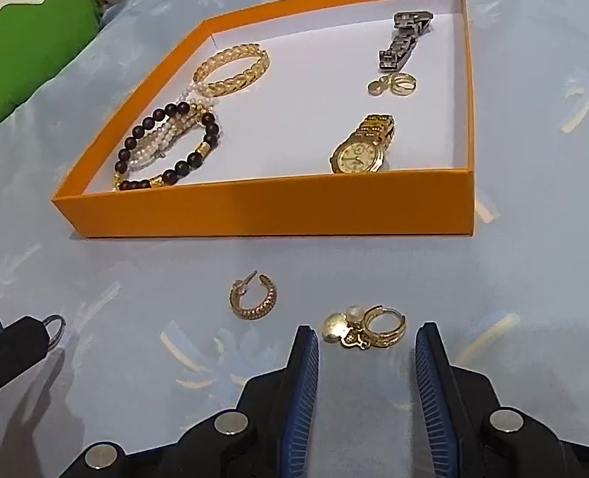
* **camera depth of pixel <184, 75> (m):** 0.309
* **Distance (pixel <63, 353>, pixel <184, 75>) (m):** 0.218
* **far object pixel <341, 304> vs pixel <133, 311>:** pixel <133, 311>
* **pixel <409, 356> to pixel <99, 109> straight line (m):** 0.352
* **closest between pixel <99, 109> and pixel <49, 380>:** pixel <49, 380>
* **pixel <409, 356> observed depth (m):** 0.128
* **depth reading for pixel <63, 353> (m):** 0.180
